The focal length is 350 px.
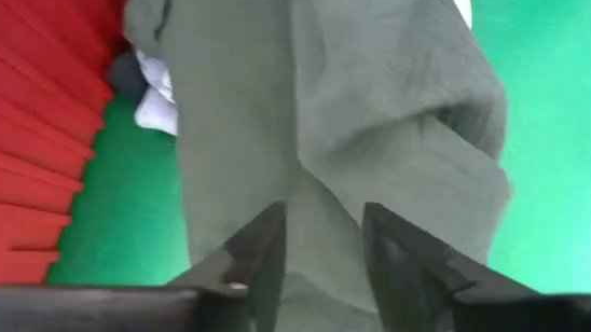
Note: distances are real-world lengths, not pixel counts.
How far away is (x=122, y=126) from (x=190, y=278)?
31.7 cm

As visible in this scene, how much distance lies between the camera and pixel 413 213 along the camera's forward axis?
0.548 ft

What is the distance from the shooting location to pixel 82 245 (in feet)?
1.001

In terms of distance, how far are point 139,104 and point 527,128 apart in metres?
0.369

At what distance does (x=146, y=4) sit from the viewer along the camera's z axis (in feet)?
0.722

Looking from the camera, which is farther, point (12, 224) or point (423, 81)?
point (12, 224)

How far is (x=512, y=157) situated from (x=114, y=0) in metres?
0.391

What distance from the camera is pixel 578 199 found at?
319 millimetres

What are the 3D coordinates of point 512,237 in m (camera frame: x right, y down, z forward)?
(0.189, 0.062, 0.310)

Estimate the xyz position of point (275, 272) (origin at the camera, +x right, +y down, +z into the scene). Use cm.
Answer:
(-0.5, 2.5, 8.4)

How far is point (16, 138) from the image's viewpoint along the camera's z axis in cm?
22.0

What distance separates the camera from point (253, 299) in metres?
0.062

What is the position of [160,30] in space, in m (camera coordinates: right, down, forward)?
(-0.090, -0.090, 0.225)

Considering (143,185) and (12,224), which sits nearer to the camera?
(12,224)

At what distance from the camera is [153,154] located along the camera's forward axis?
0.327m

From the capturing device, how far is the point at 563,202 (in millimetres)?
318

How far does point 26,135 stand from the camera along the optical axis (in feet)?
0.748

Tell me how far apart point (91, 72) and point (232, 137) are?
0.547ft

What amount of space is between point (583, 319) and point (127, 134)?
35.5cm

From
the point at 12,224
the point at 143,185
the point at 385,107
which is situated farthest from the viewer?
the point at 143,185

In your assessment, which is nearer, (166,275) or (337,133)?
(337,133)

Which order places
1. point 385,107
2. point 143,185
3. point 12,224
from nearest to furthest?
point 385,107 < point 12,224 < point 143,185

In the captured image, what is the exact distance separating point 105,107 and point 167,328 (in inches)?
13.73
